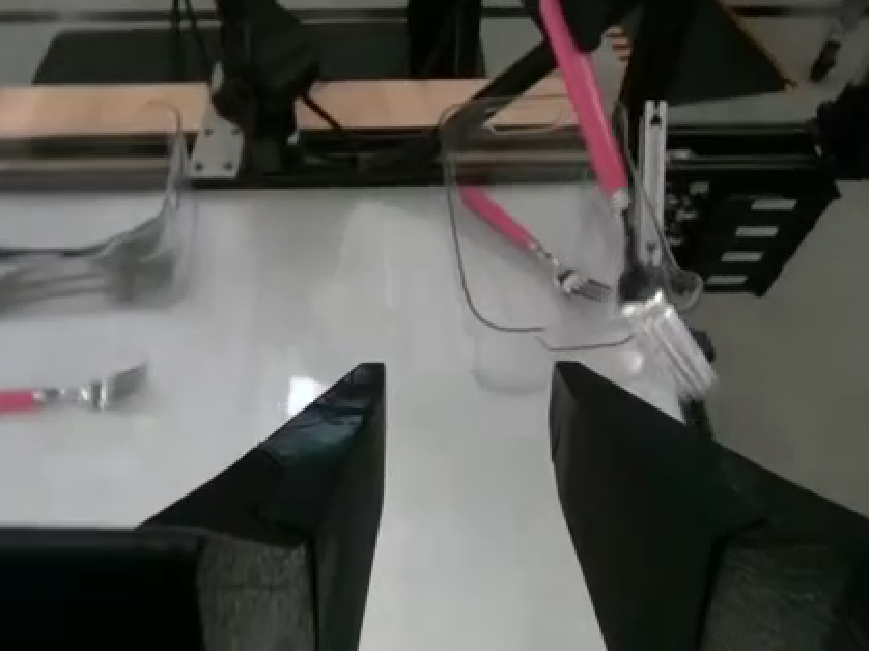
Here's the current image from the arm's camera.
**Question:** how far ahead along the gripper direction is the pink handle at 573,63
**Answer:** 218 mm

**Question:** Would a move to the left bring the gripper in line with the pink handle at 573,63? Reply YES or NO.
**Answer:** NO

